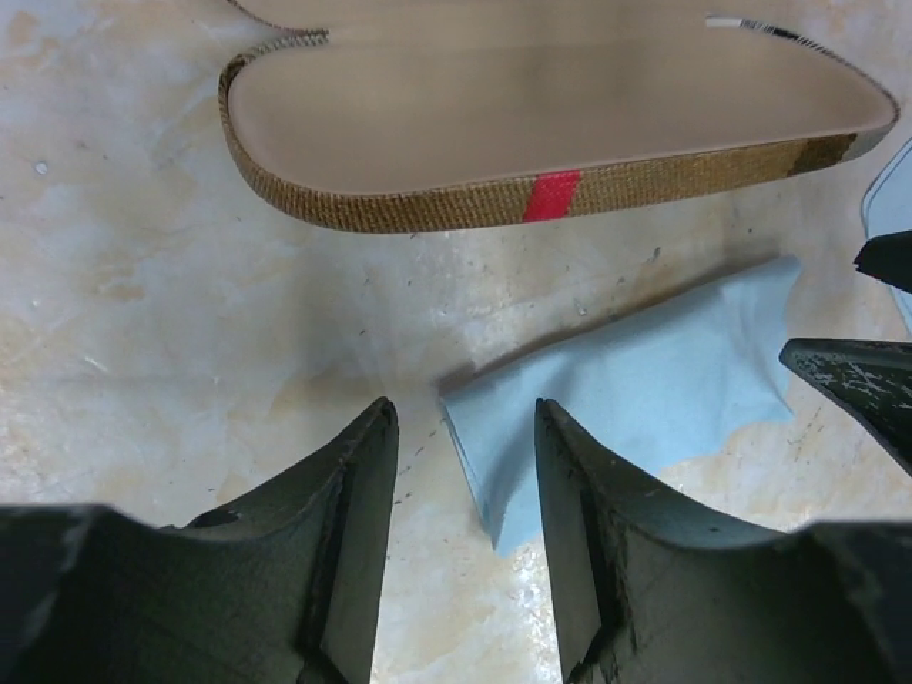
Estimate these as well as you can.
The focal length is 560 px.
Q1. How far is the light blue cloth near column 670, row 378 from where the picture was taken?
A1. ~18.5 cm.

Q2. Relative to the gripper, is the light blue cloth near column 670, row 378 on the left? Reply YES or NO.
A2. NO.

